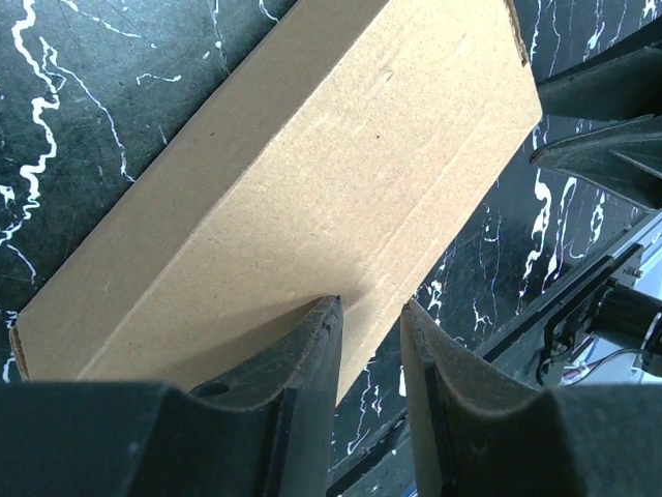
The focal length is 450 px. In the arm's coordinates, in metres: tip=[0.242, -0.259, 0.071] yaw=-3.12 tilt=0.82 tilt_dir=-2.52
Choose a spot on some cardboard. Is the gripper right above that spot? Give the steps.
Cardboard: at (305, 197)
Spot straight below the gripper: (355, 297)
Error right in the picture ≈ -0.018 m
Error up in the picture ≈ 0.040 m
Picture right, in the arm's axes = (cos(yaw), sin(yaw)) = (cos(-3.12), sin(-3.12)) = (-1.000, -0.022)
Picture up, in the arm's axes = (-sin(yaw), cos(yaw)) = (0.022, -1.000)
Move = error right * picture right + error up * picture up = -0.018 * (-1.000, -0.022) + 0.040 * (0.022, -1.000) = (0.019, -0.040) m
New position = tip + move = (0.242, -0.259) + (0.019, -0.040) = (0.261, -0.299) m
Length of the move = sqrt(0.019^2 + (-0.040)^2) = 0.044 m
Lined up (within 0.02 m)? 0.044 >= 0.02, so no
